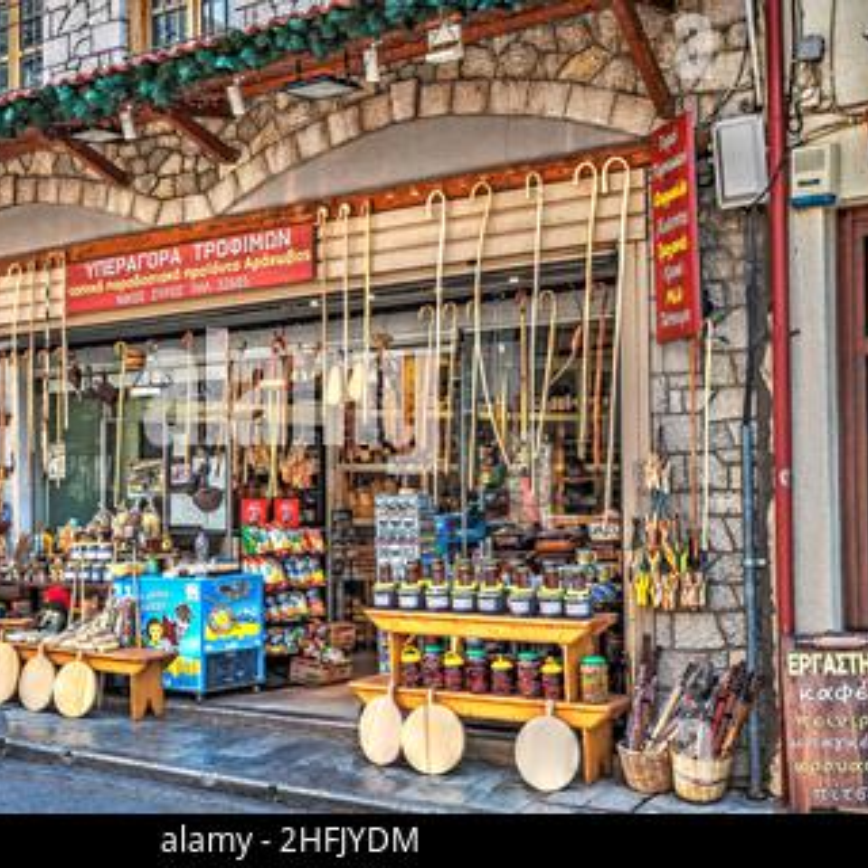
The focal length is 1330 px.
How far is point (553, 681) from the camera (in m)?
8.109
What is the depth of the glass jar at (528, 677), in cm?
817.2
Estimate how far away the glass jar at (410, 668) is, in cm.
864.8
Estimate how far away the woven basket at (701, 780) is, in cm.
734.4
